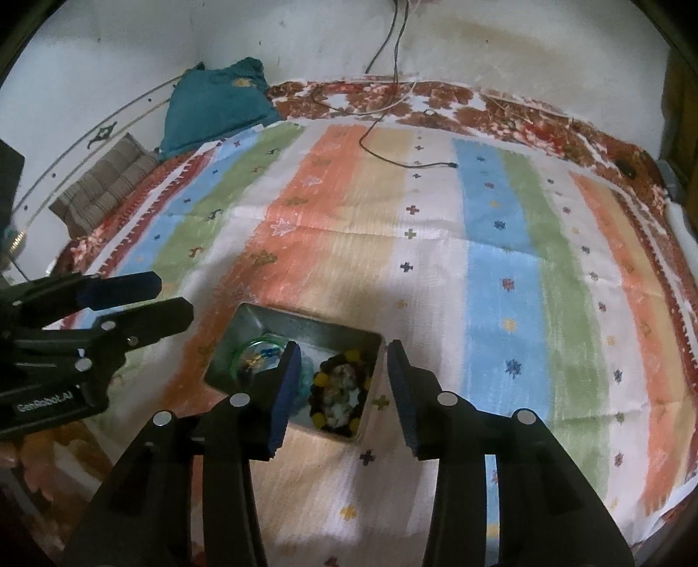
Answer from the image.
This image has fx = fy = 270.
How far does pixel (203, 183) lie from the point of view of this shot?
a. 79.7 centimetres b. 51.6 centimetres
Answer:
b.
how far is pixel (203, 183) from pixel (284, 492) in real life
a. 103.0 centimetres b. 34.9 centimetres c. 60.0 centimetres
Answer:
c.
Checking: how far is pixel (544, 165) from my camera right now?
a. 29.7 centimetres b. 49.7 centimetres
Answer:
b.
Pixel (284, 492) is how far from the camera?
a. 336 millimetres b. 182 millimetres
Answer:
b.
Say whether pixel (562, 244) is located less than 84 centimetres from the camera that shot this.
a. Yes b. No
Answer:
a.
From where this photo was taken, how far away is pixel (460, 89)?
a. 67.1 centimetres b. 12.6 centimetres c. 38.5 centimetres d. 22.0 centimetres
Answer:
a.
